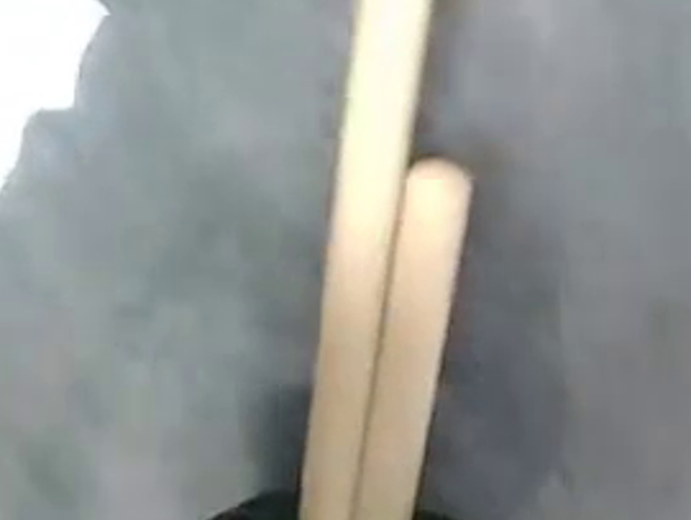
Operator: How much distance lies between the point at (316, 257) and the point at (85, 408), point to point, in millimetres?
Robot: 29 mm
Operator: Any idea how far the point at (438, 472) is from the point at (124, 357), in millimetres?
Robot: 34 mm
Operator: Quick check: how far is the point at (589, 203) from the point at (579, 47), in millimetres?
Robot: 14 mm
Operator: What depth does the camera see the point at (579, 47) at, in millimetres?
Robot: 100 mm
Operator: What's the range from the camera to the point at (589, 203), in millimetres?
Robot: 106 mm
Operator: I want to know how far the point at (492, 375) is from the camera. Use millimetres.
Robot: 113 mm
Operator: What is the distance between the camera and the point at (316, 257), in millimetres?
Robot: 109 mm
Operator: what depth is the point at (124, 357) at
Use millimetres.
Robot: 115 mm
